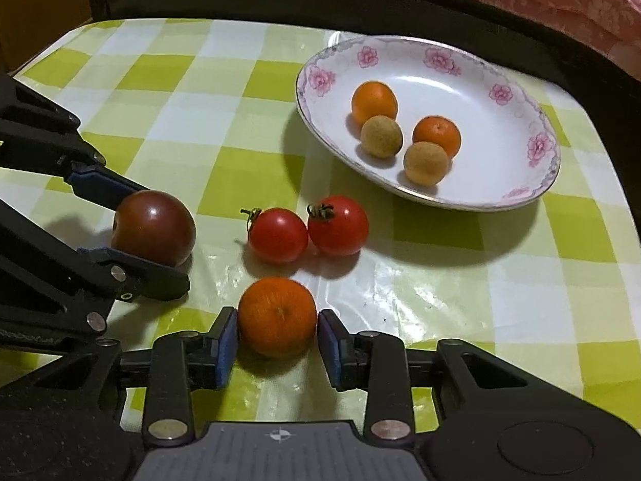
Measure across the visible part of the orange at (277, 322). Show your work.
Real span ~ 3.2 cm
Edge pixels: (277, 277), (277, 359)
Span in the image = 359 - 277 = 82 px
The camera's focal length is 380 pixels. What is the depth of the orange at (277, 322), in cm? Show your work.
Distance = focal length * real span / span in the image = 380 * 3.2 / 82 = 14.8 cm
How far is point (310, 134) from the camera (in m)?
0.250
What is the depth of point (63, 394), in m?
0.058
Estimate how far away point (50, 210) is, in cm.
20.6
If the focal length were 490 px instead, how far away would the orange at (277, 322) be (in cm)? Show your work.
Distance = focal length * real span / span in the image = 490 * 3.2 / 82 = 19.1 cm
